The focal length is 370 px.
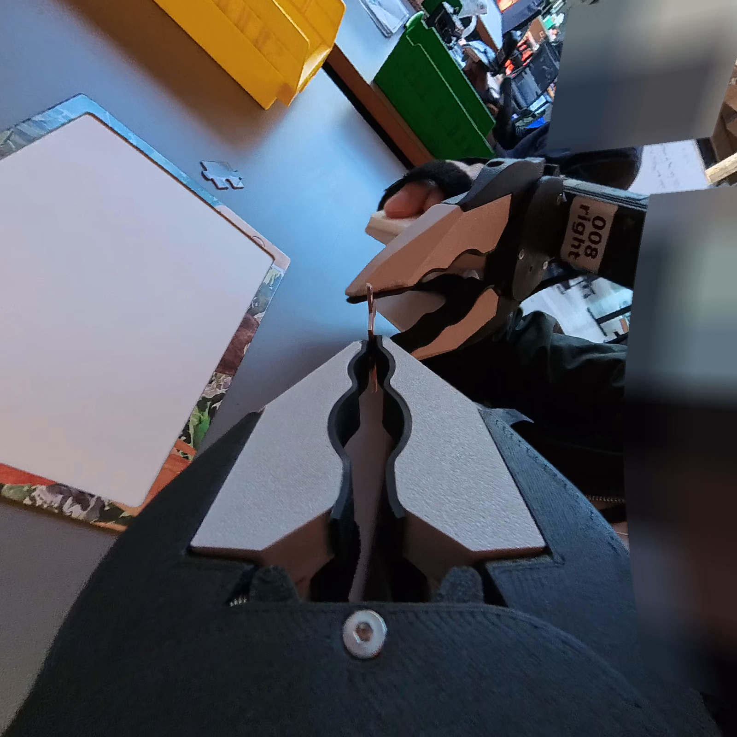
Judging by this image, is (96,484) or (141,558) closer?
(141,558)

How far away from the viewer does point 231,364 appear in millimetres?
324

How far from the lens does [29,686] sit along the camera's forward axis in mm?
182

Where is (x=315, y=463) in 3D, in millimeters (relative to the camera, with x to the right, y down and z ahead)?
(-11, 21, 81)

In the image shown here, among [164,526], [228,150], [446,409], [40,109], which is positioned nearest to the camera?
[164,526]

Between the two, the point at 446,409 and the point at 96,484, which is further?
the point at 96,484

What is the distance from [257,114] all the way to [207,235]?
9.26 inches

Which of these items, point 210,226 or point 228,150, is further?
point 228,150

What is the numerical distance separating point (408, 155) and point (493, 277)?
2.275ft

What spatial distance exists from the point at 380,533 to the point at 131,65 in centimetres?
51.5

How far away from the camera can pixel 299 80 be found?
1.501ft

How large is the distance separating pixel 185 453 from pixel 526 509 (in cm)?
26.1

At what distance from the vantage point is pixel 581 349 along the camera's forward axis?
447 mm

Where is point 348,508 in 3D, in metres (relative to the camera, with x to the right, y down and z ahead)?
(-0.004, 0.029, 0.075)

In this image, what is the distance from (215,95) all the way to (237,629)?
54.9cm

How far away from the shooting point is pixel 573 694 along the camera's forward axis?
1.70 inches

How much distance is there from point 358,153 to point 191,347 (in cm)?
49.9

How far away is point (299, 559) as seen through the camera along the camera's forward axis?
2.67 inches

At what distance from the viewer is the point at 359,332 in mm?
459

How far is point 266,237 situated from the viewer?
0.412 meters

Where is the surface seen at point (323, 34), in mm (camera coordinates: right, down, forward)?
(-66, -503, 576)

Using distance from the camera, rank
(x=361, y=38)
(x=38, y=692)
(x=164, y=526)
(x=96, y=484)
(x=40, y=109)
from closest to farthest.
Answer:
(x=38, y=692) → (x=164, y=526) → (x=96, y=484) → (x=40, y=109) → (x=361, y=38)

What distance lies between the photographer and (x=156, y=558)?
0.209ft
